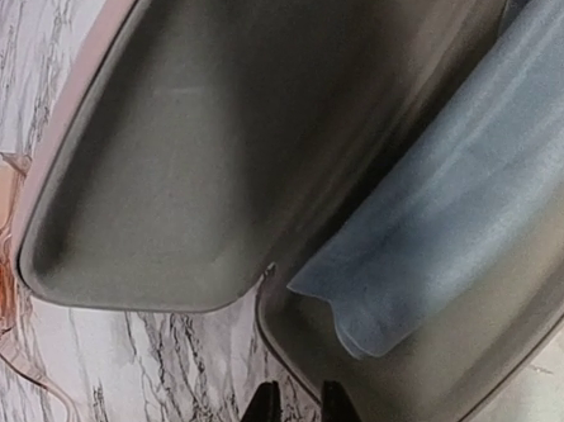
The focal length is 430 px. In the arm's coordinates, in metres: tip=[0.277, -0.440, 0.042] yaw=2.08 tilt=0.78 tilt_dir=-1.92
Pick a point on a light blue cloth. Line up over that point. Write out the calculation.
Light blue cloth: pixel (465, 193)
Going straight down, the gripper lands at: (347, 358)
Gap right in the image ≈ 0.035 m
Gap up in the image ≈ 0.046 m
Image right, in the arm's axes = (cos(yaw), sin(yaw)) = (cos(2.08), sin(2.08)) = (-0.487, 0.873)
Image up, in the arm's axes = (-sin(yaw), cos(yaw)) = (-0.873, -0.487)
Move = gap right * image right + gap up * image up = 0.035 * (-0.487, 0.873) + 0.046 * (-0.873, -0.487) = (-0.057, 0.008) m
Target = tip + move = (0.277, -0.440) + (-0.057, 0.008) = (0.220, -0.432) m
Distance to move = sqrt((-0.057)^2 + 0.008^2) = 0.058 m
Lined up to begin with (within 0.02 m)? 0.058 >= 0.02, so no
